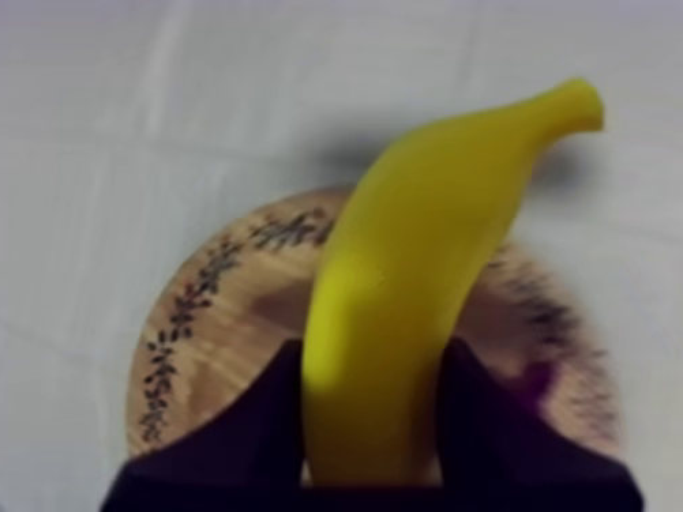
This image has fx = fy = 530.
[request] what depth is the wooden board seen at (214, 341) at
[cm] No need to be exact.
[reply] 32 cm.
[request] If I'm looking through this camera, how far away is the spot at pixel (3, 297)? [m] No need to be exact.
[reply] 0.38 m.
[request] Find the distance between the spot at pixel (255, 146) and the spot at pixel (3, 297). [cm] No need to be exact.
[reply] 26 cm.
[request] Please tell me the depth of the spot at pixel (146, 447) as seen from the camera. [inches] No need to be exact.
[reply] 13 in.
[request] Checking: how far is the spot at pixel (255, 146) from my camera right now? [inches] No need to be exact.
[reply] 13 in.
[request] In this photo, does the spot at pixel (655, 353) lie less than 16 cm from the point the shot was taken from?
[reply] No.
